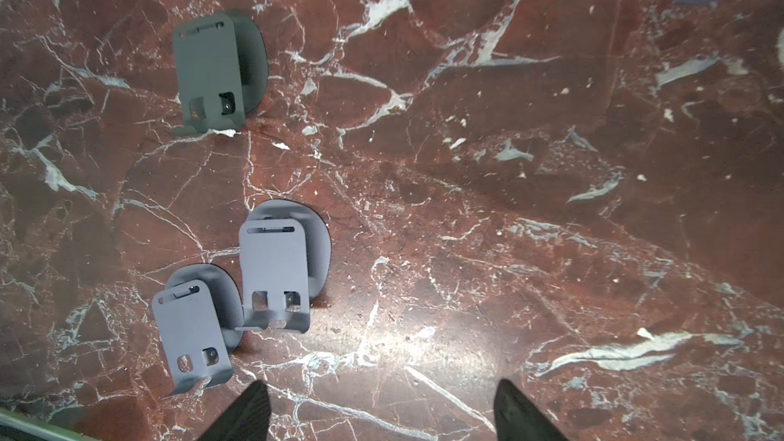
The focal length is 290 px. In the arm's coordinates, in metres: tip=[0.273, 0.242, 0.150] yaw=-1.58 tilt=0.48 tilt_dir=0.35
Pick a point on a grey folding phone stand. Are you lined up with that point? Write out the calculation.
Grey folding phone stand: at (220, 58)
Where the gripper would land: (411, 295)
Error right in the image ≈ -0.148 m
Error up in the image ≈ 0.174 m
Image right, in the arm's axes = (cos(yaw), sin(yaw)) = (cos(-1.58), sin(-1.58)) = (-0.009, -1.000)
Image up, in the arm's axes = (-sin(yaw), cos(yaw)) = (1.000, -0.009)
Move = error right × image right + error up × image up = -0.148 × (-0.009, -1.000) + 0.174 × (1.000, -0.009) = (0.175, 0.146) m
Goal = tip + move = (0.273, 0.242) + (0.175, 0.146) = (0.448, 0.388) m
Distance to move = √(0.175² + 0.146²) = 0.228 m
Lined up (within 0.02 m)? 0.228 ≥ 0.02, so no
